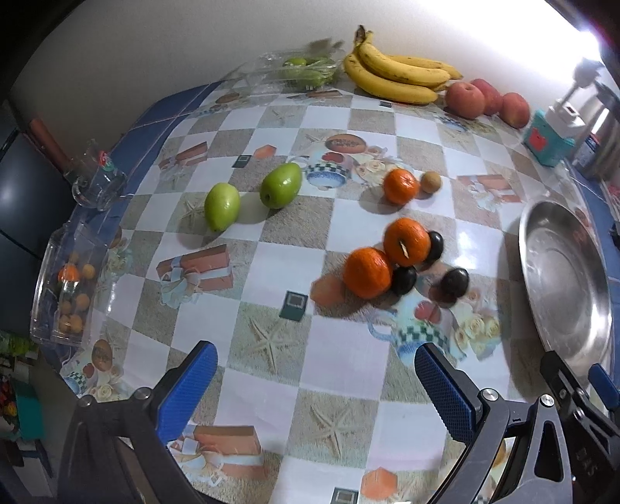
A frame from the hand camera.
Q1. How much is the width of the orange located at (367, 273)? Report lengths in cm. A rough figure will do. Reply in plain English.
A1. Side to side, the width of the orange located at (367, 273) is about 4 cm.

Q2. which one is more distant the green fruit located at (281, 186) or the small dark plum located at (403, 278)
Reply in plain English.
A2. When the green fruit located at (281, 186) and the small dark plum located at (403, 278) are compared by camera distance, the farther is the green fruit.

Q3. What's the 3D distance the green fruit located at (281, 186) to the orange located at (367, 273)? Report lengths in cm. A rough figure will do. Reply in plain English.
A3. The green fruit located at (281, 186) and the orange located at (367, 273) sit about 12 cm from each other.

